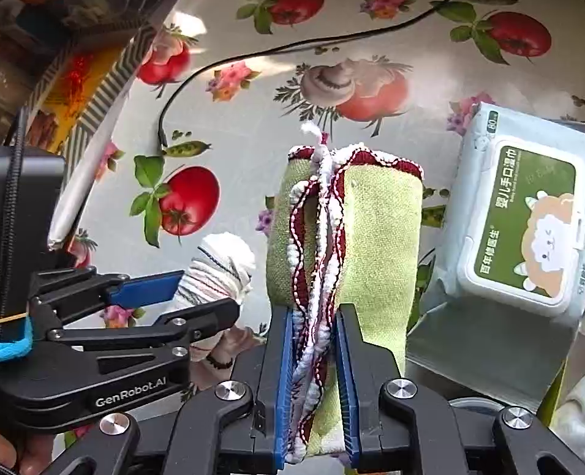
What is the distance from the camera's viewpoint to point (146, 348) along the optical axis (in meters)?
0.152

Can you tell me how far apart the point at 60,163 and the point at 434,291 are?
0.604 feet

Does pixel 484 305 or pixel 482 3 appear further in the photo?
pixel 482 3

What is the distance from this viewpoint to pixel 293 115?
0.320 meters

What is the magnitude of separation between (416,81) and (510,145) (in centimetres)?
13.6

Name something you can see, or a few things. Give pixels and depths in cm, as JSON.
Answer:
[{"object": "folded green towel", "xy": [372, 244], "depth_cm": 12.3}]

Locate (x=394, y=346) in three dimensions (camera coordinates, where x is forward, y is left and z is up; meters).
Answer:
(0.124, -0.035, -0.038)

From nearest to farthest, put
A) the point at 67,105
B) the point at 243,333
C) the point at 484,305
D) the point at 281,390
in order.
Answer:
the point at 281,390
the point at 484,305
the point at 243,333
the point at 67,105

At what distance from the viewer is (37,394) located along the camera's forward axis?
4.11 inches

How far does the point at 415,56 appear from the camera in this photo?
300mm

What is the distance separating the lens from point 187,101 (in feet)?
1.228

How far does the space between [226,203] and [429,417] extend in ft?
0.880

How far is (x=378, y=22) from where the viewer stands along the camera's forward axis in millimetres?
326

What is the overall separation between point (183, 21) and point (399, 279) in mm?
399

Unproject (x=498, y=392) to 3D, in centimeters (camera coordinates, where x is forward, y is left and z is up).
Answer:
(17.9, -11.6, -9.0)

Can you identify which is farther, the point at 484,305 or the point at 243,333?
the point at 243,333

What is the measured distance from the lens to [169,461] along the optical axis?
0.193ft

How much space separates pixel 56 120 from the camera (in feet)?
1.570
